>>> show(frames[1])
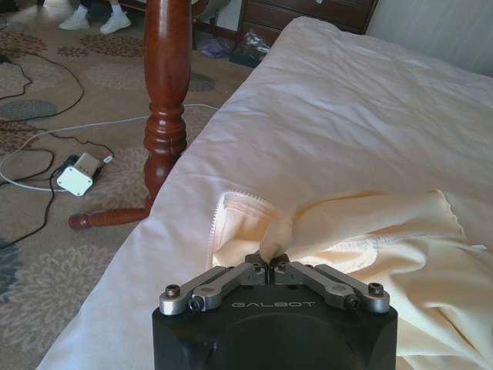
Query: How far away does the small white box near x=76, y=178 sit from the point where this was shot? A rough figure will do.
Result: It's 1089 mm away.
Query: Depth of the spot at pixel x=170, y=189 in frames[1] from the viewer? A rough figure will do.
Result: I'd estimate 345 mm.
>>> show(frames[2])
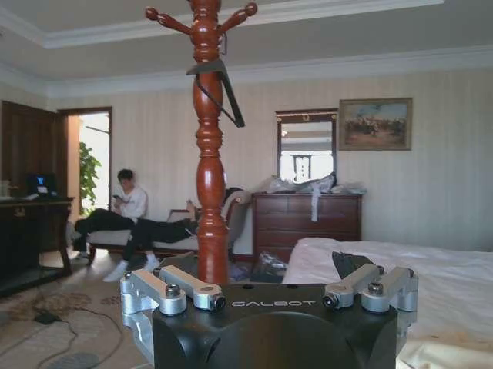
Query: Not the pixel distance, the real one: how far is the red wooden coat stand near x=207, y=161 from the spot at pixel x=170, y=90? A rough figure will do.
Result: ~3647 mm
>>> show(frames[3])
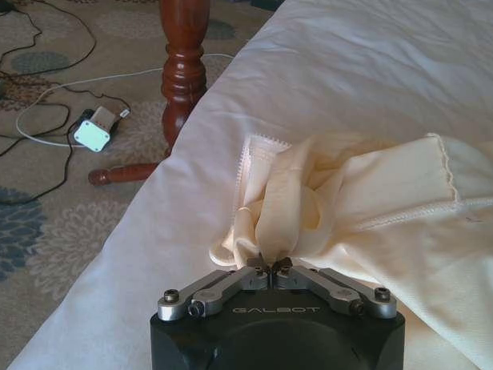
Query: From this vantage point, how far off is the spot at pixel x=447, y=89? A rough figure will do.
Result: It's roughly 506 mm from the lens.
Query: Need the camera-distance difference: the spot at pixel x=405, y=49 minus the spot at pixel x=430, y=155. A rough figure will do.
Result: Approximately 342 mm.
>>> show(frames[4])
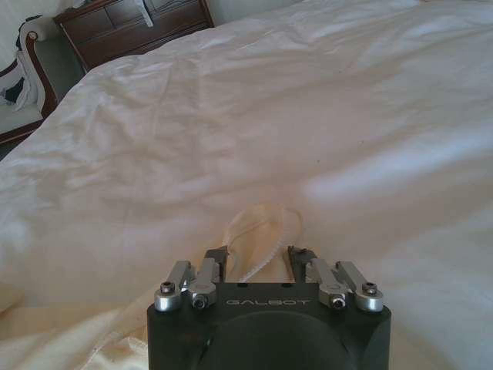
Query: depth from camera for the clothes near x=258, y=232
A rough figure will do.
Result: It's 268 mm away.
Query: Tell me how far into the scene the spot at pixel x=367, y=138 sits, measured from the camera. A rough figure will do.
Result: About 333 mm.
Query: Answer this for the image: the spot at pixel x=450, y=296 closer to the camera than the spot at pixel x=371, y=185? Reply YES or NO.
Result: YES.
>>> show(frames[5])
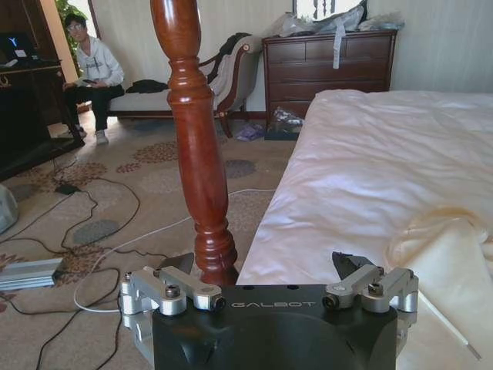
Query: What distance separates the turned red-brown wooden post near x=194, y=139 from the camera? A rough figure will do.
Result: Its depth is about 587 mm.
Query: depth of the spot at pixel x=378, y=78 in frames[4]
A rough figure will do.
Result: Looks like 422 mm.
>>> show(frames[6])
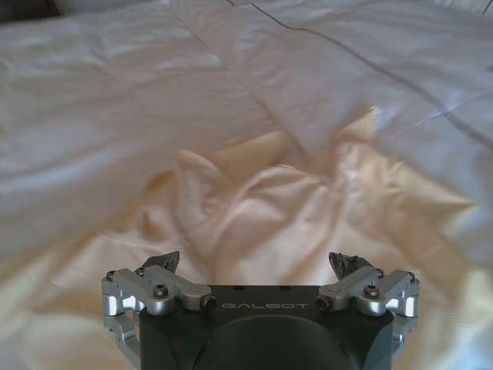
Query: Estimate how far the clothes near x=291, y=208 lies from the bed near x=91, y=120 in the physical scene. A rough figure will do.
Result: That's roughly 473 mm.
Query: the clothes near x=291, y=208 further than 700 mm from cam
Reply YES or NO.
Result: NO.
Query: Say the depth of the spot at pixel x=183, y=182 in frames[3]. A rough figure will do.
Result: Depth: 263 mm.
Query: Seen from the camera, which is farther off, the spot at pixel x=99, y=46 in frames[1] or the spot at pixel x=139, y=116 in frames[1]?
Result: The spot at pixel x=99, y=46 in frames[1] is farther.
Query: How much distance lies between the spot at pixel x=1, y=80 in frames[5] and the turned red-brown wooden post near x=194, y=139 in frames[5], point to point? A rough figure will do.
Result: My estimate is 2625 mm.
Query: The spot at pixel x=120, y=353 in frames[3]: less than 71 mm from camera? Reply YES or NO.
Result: NO.
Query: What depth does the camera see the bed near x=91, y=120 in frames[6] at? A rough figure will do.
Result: That's 626 mm.
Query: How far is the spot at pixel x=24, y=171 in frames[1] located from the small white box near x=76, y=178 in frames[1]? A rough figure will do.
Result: About 268 mm.
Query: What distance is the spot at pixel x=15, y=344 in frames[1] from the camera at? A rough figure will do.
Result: I'd estimate 725 mm.
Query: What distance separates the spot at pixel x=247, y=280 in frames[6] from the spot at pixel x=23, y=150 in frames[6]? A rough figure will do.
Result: The distance is about 523 mm.
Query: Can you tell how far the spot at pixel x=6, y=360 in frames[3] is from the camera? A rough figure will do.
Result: Somewhere near 671 mm.
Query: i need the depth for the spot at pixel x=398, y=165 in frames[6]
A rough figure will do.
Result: Approximately 412 mm.
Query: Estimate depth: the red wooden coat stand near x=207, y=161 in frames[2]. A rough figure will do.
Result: The depth is 785 mm.
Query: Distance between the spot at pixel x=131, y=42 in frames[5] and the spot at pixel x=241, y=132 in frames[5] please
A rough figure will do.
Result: Around 1895 mm.
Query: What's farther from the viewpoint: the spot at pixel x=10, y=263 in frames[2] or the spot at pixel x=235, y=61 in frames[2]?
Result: I'd go with the spot at pixel x=235, y=61 in frames[2].
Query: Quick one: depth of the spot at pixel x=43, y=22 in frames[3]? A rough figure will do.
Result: About 1785 mm.
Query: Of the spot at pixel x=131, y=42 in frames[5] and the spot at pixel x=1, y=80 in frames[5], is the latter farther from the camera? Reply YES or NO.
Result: NO.
